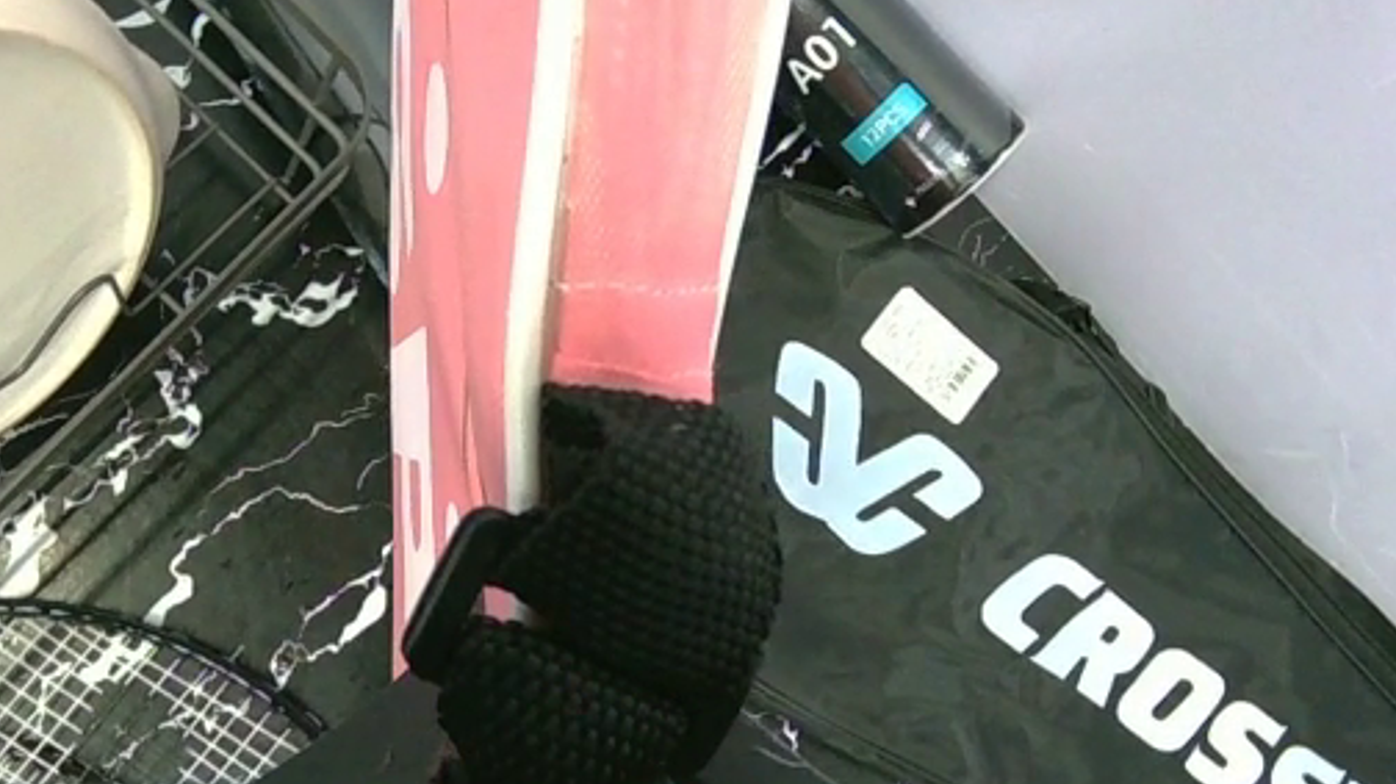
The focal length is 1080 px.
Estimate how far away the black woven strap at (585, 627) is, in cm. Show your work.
True span ≈ 2.9 cm
Endpoints: (453, 545), (732, 719)
Span in pixels = √((732 - 453)² + (719 - 545)²) = 329 px
Distance = focal length × true span / span in pixels = 1080 × 2.9 / 329 = 9.5 cm
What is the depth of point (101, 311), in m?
0.368
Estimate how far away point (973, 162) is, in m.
0.435
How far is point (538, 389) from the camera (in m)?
0.106
